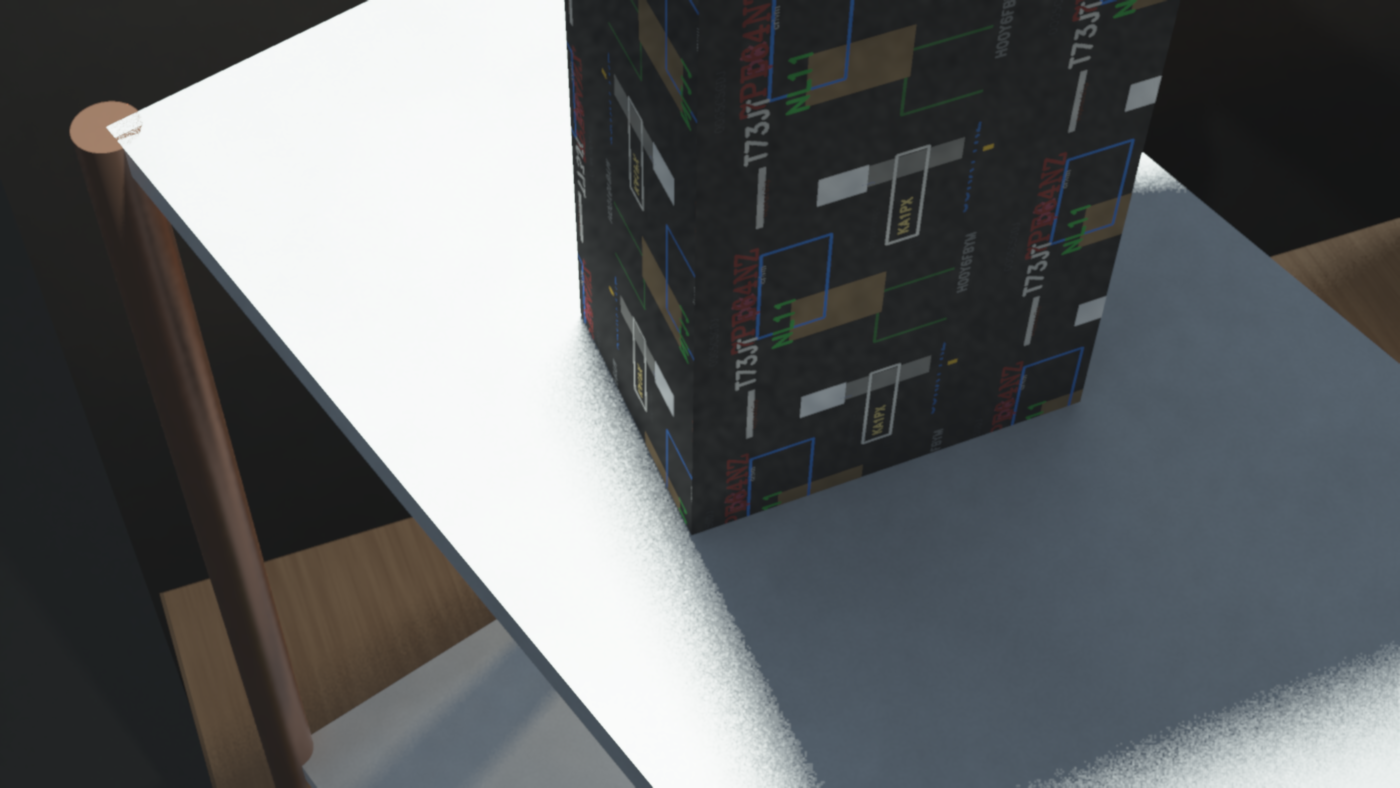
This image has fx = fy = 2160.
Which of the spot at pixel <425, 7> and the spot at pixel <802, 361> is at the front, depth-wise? spot at pixel <802, 361>
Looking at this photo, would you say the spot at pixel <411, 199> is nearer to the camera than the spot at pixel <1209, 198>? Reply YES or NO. YES
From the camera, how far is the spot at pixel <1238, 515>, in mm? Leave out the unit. 428
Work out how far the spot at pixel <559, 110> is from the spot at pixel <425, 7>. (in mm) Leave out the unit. 48
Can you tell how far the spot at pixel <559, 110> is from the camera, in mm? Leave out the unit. 494
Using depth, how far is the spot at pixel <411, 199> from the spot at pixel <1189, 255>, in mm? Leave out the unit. 171
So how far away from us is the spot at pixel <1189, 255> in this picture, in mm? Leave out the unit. 469
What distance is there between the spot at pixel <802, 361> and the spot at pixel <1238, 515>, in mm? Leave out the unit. 100
